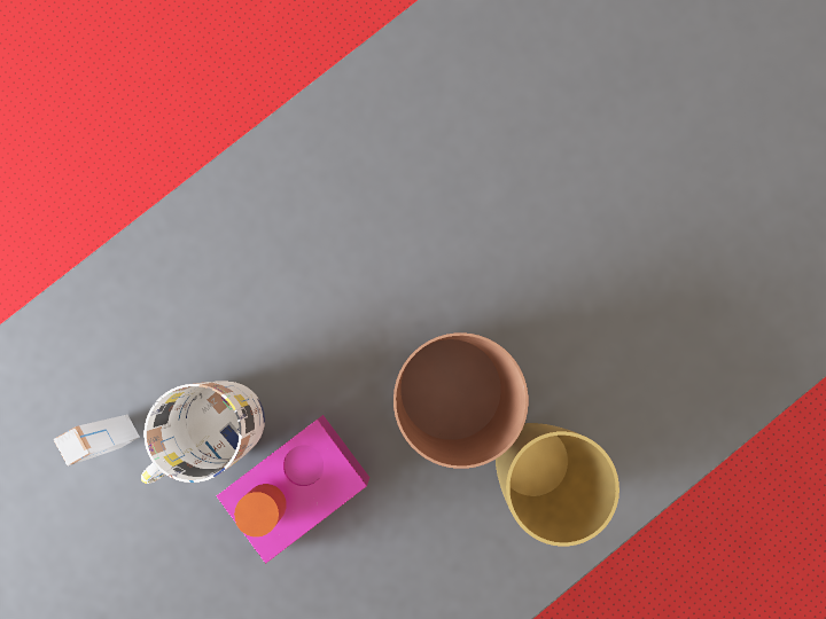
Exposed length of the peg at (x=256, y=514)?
1.3 inches
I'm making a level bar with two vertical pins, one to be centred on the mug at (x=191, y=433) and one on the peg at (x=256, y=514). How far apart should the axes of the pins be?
3.2 inches
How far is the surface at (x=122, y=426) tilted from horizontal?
90 degrees
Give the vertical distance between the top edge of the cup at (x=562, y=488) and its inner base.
4.7 inches
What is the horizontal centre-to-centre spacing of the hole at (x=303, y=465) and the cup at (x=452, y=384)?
5.7 inches
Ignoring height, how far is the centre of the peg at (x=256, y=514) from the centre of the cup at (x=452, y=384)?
7.4 inches
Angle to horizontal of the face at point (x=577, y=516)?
87 degrees
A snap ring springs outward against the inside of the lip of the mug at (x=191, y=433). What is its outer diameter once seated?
2.9 inches
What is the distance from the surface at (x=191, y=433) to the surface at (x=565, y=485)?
13.4 inches
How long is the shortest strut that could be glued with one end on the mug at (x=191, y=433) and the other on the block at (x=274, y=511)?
0.5 inches
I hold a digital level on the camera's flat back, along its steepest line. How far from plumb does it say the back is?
87 degrees
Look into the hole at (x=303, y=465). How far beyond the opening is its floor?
0.2 inches
